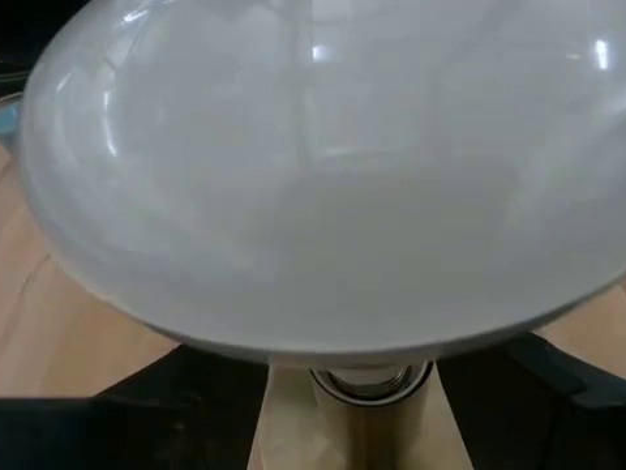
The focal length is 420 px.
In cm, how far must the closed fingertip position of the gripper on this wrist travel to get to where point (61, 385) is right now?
19.4

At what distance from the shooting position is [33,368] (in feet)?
0.762

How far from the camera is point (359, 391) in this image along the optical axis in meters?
0.141

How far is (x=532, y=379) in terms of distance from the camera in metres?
0.065

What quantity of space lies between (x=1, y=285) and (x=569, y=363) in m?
0.325

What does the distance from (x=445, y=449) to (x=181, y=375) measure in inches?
6.12

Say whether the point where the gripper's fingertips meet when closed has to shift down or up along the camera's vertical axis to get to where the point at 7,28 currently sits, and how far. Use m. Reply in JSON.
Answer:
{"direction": "up", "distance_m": 0.094}

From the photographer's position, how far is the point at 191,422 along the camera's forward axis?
53 mm

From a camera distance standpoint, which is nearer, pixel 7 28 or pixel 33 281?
pixel 7 28

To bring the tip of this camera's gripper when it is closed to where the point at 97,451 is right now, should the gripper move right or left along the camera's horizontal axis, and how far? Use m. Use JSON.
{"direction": "left", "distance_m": 0.030}

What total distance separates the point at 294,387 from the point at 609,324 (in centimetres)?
16.0

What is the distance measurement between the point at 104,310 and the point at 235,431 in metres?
0.213

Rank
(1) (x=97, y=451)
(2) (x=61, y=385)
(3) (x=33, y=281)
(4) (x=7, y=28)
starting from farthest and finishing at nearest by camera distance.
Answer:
1. (3) (x=33, y=281)
2. (2) (x=61, y=385)
3. (4) (x=7, y=28)
4. (1) (x=97, y=451)

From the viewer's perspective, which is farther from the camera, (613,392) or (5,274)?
(5,274)

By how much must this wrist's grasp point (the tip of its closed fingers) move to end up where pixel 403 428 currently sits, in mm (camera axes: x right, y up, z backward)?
(22, -51, -44)

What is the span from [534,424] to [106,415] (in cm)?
6.1

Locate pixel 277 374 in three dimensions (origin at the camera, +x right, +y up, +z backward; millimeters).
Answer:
(-18, -69, -210)

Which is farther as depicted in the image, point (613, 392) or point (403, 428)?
point (403, 428)

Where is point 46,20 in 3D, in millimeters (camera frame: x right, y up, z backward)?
(-100, 80, -158)

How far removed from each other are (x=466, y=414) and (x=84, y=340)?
22.5cm

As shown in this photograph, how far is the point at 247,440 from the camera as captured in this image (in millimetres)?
81

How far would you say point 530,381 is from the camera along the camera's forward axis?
2.57 inches

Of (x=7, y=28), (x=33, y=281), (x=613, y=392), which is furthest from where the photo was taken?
(x=33, y=281)

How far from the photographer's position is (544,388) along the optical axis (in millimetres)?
62

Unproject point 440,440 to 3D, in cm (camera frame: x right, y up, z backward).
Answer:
(5.5, -8.9, -18.1)

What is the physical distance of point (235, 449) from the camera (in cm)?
7.3

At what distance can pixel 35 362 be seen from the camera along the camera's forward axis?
0.770 feet
